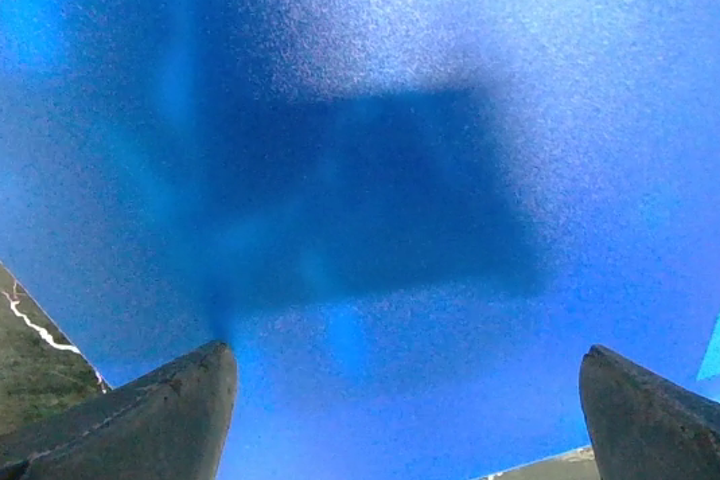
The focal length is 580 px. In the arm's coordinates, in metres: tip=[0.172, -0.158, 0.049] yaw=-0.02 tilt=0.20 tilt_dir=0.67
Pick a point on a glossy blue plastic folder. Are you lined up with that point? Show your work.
Glossy blue plastic folder: pixel (415, 170)
Where the gripper would land: (390, 269)
Offset right in the picture ≈ 0.007 m
Offset up in the picture ≈ 0.033 m
Picture right, in the arm's axes = (cos(yaw), sin(yaw)) = (cos(-0.02), sin(-0.02)) = (1.000, -0.020)
Picture up, in the arm's axes = (-sin(yaw), cos(yaw)) = (0.020, 1.000)
Move = offset right × picture right + offset up × picture up = 0.007 × (1.000, -0.020) + 0.033 × (0.020, 1.000) = (0.008, 0.033) m
Goal = tip + move = (0.172, -0.158) + (0.008, 0.033) = (0.180, -0.125) m
Distance to move = √(0.008² + 0.033²) = 0.034 m
Lined up (within 0.02 m)? 0.034 ≥ 0.02, so no
